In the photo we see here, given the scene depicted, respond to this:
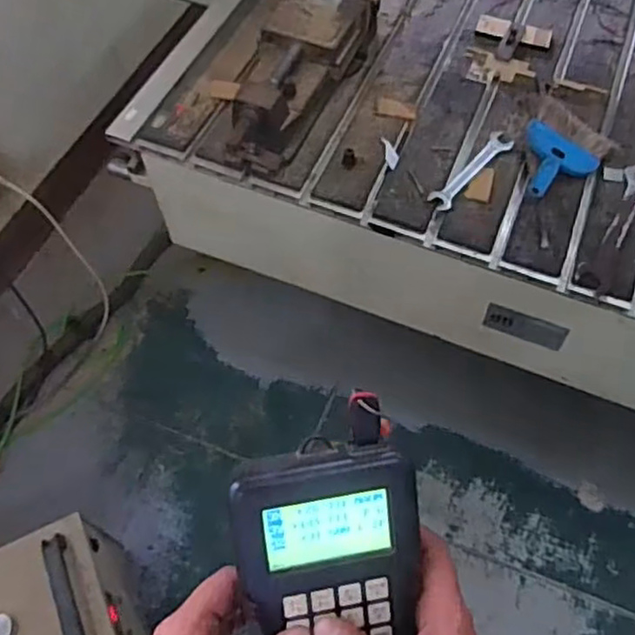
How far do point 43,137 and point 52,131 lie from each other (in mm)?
35

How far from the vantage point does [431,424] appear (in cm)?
168.0

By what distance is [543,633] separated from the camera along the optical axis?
55.06 inches

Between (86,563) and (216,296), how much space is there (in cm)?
76.5

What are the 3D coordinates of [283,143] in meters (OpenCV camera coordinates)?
(-0.049, -0.270, 1.009)

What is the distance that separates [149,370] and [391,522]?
140.8 centimetres

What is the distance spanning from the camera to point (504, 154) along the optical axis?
1030 mm

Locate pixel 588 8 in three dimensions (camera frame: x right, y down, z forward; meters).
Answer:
(0.520, -0.592, 1.217)

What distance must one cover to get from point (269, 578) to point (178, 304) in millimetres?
1429

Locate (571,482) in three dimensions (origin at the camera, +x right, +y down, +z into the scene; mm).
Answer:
(592, 376, 1544)

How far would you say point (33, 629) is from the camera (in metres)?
1.136

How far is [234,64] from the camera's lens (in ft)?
3.813

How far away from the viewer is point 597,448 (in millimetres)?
1525

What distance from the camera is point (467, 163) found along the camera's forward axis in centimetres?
102.4

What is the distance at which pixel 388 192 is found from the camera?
39.54 inches

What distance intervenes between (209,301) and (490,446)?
80.2 cm

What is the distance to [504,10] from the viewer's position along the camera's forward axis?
3.953 feet
